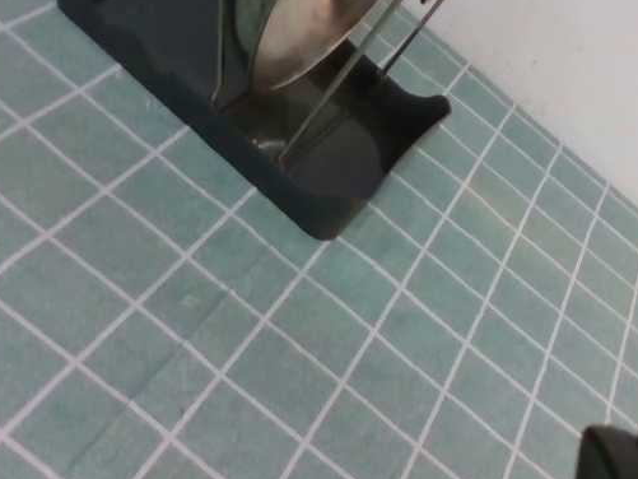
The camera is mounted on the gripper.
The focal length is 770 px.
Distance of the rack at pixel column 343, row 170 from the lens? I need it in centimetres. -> Approximately 45.1 centimetres
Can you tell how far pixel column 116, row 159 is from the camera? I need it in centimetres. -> Approximately 37.2 centimetres
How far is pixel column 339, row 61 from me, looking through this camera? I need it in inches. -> Approximately 19.6 inches
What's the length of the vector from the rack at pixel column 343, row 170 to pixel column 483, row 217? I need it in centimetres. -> Approximately 10.4 centimetres
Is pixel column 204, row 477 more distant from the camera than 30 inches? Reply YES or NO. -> NO
